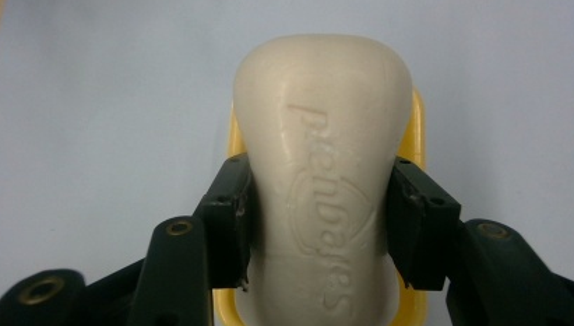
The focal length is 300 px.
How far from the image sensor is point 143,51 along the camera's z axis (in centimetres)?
18.6

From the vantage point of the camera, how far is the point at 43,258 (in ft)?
0.54

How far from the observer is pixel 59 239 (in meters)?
0.17

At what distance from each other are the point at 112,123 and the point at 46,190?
52mm

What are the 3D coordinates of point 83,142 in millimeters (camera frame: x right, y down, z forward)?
(-120, -12, 176)

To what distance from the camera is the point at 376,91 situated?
67 millimetres

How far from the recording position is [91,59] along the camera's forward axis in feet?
0.61

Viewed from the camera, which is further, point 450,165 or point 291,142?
point 450,165

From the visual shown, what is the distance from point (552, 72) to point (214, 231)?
23.1cm

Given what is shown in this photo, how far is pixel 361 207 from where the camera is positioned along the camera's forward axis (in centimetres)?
7.0

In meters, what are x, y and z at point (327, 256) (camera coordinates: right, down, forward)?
(0.009, 0.021, 0.069)

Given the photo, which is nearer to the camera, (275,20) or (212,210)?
(212,210)

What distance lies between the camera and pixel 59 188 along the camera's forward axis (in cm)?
17.2

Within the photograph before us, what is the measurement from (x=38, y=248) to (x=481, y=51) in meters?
0.29

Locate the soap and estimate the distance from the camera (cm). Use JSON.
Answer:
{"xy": [326, 178], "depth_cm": 6.7}

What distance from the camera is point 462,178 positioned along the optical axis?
0.581 ft

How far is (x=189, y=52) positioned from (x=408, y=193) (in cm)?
16.3

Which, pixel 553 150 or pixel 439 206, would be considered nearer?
pixel 439 206
